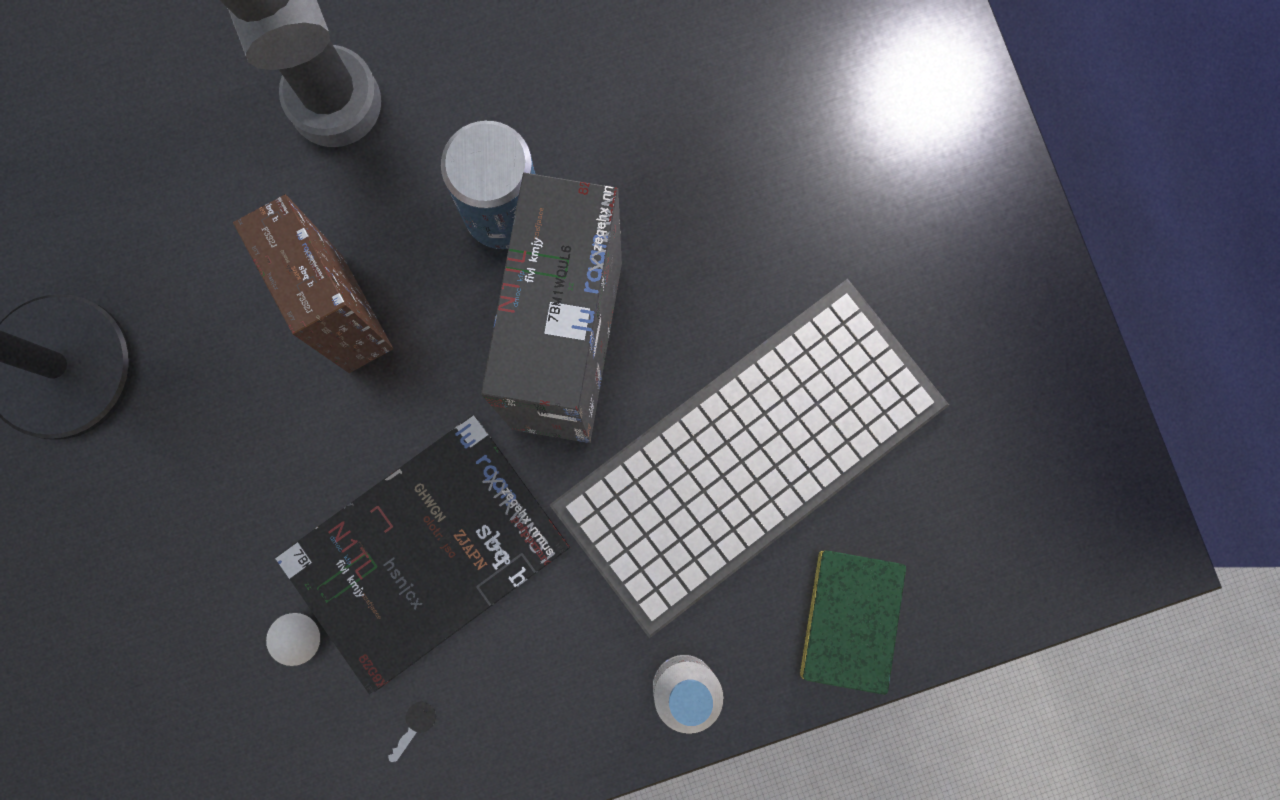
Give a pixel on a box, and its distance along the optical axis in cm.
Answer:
[555,308], 78.5 cm

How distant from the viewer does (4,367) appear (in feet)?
3.172

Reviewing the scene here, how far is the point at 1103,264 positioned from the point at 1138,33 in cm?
25.6

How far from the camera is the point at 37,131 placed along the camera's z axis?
100.9 centimetres

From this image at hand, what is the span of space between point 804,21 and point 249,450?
58.0 centimetres

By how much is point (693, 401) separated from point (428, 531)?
231 millimetres

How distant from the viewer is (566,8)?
102.5cm

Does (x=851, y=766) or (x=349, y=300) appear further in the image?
(x=851, y=766)

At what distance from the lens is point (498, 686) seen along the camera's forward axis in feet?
3.106

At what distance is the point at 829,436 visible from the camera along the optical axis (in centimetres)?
95.8

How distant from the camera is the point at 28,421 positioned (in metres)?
0.961

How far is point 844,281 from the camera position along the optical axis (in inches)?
38.59

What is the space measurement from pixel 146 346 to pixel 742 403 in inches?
19.06

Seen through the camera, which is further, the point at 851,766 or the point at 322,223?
the point at 851,766

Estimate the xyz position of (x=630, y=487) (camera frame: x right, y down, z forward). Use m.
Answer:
(-0.007, 0.069, 0.955)

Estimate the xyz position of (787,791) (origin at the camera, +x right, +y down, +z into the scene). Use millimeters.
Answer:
(217, 575, 1784)

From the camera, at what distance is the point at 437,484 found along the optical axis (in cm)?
94.7
